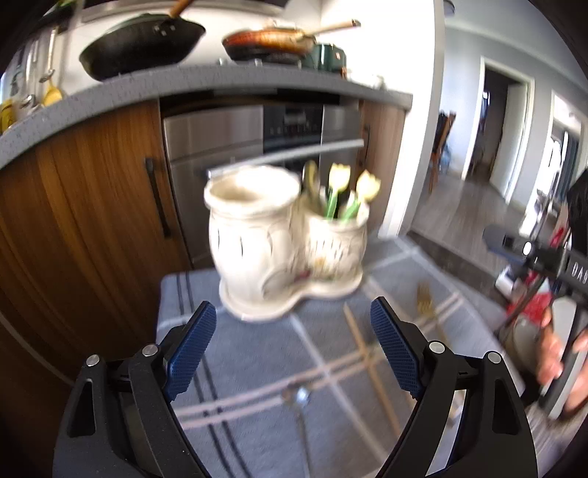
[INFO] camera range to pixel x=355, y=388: 19.1 cm.
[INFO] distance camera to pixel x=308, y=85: 40.2 cm.
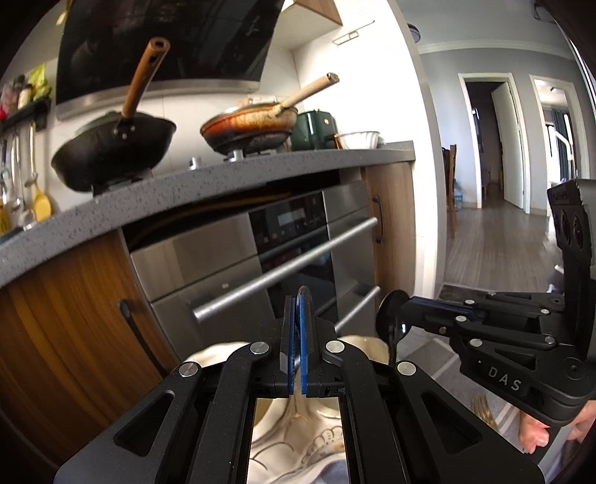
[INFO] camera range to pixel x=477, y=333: 9.0 cm.
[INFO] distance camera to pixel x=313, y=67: 100.0 cm.
